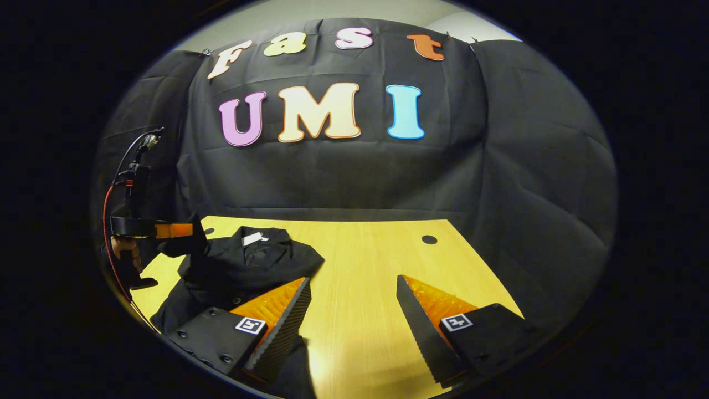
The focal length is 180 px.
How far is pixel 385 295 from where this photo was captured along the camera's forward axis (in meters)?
0.349

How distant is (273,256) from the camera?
441mm

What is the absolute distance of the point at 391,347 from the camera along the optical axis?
0.226 meters

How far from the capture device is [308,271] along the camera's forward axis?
0.394 meters

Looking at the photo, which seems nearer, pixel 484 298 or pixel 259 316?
pixel 259 316

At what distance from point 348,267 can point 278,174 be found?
23.62 inches

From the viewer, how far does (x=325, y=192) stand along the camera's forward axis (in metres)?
0.820

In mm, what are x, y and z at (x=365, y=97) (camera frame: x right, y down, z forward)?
(61, -563, 612)

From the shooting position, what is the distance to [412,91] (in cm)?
58.6

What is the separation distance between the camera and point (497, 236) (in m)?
0.735

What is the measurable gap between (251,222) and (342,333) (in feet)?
1.903

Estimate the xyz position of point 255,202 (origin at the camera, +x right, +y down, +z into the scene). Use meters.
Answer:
(-0.489, -0.081, 0.845)

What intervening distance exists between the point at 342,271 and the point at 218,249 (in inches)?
15.82

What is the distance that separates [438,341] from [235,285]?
40.5 cm

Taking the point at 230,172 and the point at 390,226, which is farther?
the point at 230,172

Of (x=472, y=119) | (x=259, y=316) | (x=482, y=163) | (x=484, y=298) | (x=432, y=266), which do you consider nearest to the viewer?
(x=259, y=316)

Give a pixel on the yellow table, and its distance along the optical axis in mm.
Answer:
[376,260], 460 mm

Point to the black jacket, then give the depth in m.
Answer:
(243, 263), 0.420 m

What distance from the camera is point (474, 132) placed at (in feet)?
2.131
